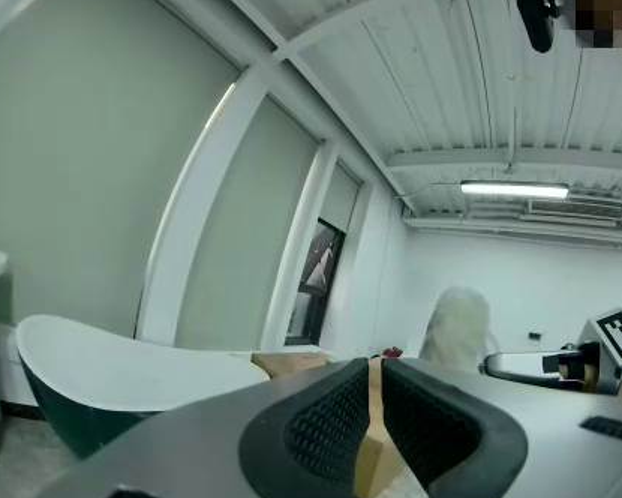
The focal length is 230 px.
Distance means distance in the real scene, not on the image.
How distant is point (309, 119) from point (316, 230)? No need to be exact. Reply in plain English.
Going straight from point (316, 230) to point (309, 119) covers 1.1 m.

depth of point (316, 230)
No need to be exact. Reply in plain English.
The camera is separated from point (316, 230) by 2.5 m.

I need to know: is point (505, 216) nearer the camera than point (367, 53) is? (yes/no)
no

